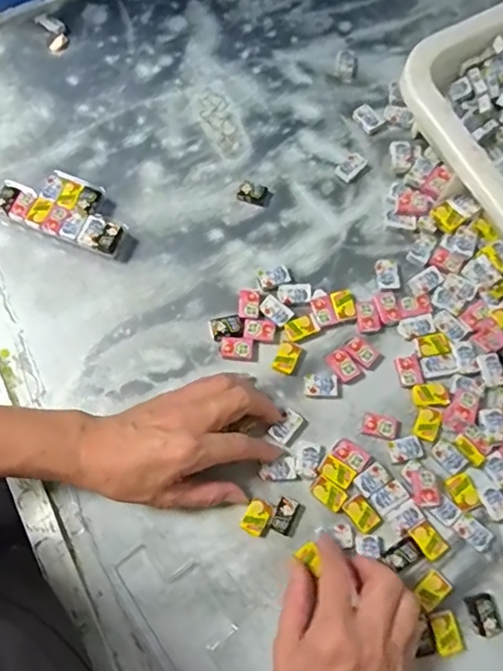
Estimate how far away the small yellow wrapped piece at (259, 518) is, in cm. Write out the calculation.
Opposite edges: (265, 501), (249, 535)
Real size ≈ 2.8 cm
Size in pixels = √((265 - 249)² + (535 - 501)²) = 38 px
Focal length ≈ 530 px
Distance = focal length × real size / size in pixels = 530 × 2.8 / 38 = 39.1 cm
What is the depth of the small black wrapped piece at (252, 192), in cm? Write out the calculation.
Opposite edges: (237, 189), (270, 199)
Real size ≈ 3.1 cm
Size in pixels = √((270 - 237)² + (199 - 189)²) = 34 px
Distance = focal length × real size / size in pixels = 530 × 3.1 / 34 = 48.3 cm
